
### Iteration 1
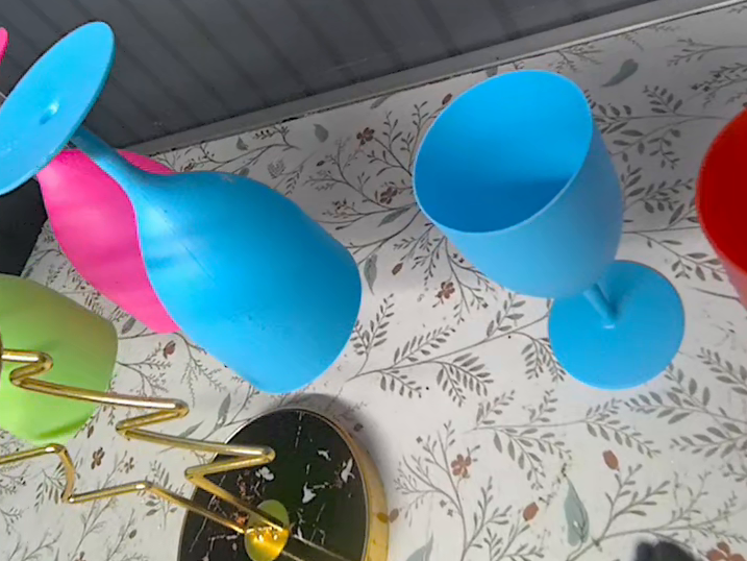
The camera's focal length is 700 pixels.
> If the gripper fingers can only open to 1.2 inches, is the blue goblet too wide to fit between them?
yes
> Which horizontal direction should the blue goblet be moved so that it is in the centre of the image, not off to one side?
left

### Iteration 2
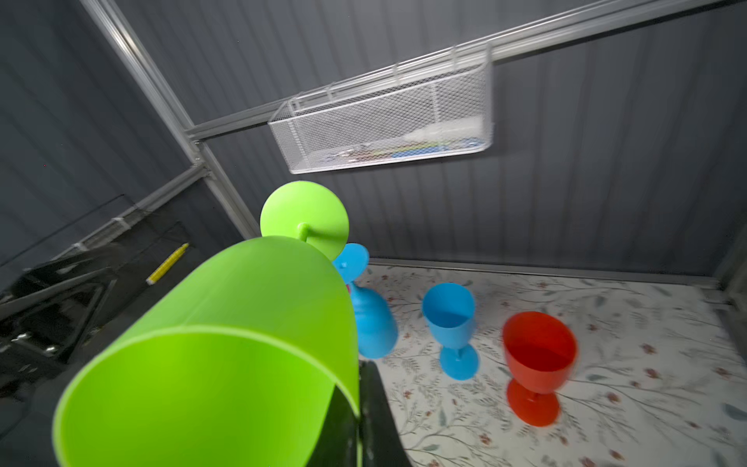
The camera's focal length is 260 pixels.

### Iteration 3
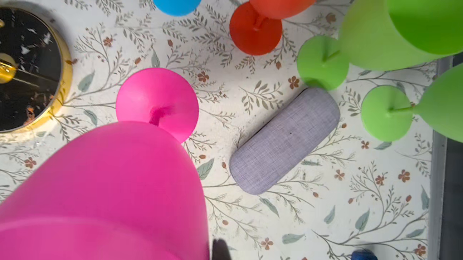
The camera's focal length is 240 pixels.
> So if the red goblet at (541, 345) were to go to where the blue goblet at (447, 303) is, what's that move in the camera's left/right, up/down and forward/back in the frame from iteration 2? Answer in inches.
4.3 inches left, 1.4 inches up, 3.4 inches forward
